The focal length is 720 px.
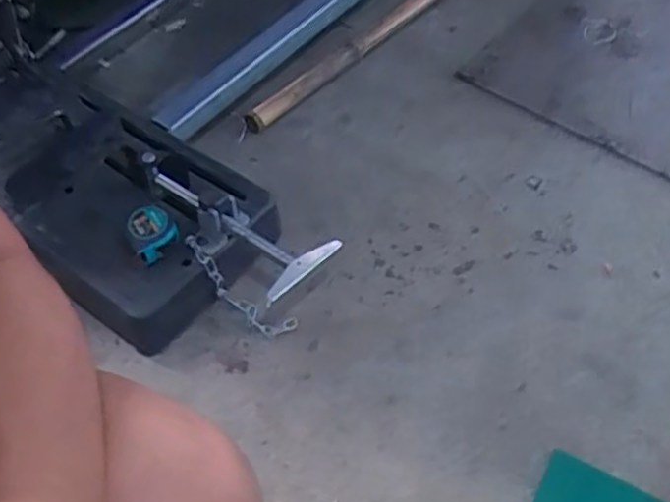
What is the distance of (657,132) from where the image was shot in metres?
1.08

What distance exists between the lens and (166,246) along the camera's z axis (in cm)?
84.3

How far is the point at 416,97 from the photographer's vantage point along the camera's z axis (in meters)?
1.12

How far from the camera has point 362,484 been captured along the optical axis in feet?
2.50

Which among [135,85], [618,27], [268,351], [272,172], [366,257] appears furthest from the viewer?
[618,27]

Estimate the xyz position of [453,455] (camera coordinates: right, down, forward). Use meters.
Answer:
(0.129, 0.222, 0.785)

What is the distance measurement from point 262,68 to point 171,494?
0.89 m

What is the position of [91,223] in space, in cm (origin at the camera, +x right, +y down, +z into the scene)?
(-29.5, -3.3, 86.8)

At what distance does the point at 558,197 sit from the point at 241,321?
474 millimetres

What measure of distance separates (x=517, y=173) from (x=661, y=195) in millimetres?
211

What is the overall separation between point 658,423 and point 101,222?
68.3 centimetres

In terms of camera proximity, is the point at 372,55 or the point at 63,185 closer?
the point at 63,185

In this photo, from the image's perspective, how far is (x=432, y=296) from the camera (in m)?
0.91

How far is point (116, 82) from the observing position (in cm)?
115.9

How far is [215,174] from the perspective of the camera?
3.105 feet

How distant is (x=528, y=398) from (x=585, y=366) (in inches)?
3.32

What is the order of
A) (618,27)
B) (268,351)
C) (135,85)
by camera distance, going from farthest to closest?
(618,27) → (135,85) → (268,351)

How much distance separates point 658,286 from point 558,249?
131mm

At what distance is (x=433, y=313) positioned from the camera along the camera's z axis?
0.89 m

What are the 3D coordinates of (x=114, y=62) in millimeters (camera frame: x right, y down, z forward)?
(-377, -322, 1221)

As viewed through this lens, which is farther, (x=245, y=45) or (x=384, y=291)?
(x=245, y=45)

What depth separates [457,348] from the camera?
0.85 meters

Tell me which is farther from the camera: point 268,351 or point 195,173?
point 195,173
